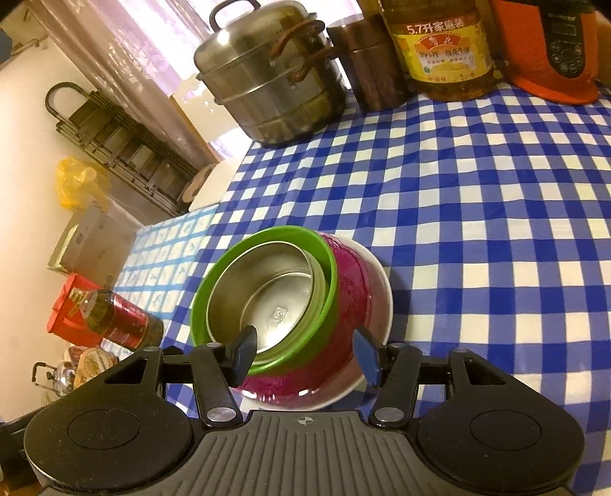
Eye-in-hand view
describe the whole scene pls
A table with a blue and white checkered cloth holds a nested stack with a steel bowl inside a green one, on top of pink and white dishware. Along the back are a steamer-style metal pot, a dark brown cup-like container, a big jar with a yellow label and an orange-red appliance. The black gripper fills the bottom of the view, and a bottle and other odds and ends sit off to the left.

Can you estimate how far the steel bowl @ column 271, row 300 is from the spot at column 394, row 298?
13 cm

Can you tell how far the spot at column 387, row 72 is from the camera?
43 cm

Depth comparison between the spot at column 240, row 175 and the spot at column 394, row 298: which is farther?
the spot at column 240, row 175

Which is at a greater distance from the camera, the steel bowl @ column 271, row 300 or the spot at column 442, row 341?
the steel bowl @ column 271, row 300

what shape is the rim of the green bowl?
It's round.

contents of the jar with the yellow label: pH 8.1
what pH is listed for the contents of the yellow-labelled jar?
It's listed as pH 8.1.

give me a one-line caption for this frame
A gripper hovers over a stack of nested bowls on a blue and white checkered tablecloth, with a steel pot and other kitchen items behind.

